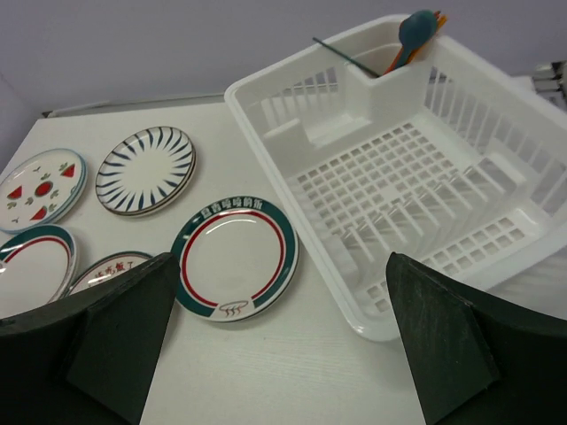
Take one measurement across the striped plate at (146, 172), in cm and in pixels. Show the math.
True span ≈ 20.0 cm
Opposite edges: (100, 202), (191, 142)
Span in pixels = √((191 − 100)² + (202 − 142)²) = 109 px
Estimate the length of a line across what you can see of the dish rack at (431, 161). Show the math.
True span ≈ 30.5 cm
Opposite edges: (293, 223), (531, 94)
Span in pixels = √((531 − 293)² + (223 − 94)²) = 271 px
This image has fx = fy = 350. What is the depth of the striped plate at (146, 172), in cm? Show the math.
Distance = focal length × true span / span in pixels = 350 × 20.0 / 109 = 64.2 cm
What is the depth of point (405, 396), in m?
0.386
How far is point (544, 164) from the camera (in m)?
0.417
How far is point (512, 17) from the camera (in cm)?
55.2
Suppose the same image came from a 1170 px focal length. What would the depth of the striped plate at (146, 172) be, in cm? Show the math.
Distance = focal length × true span / span in pixels = 1170 × 20.0 / 109 = 214.7 cm
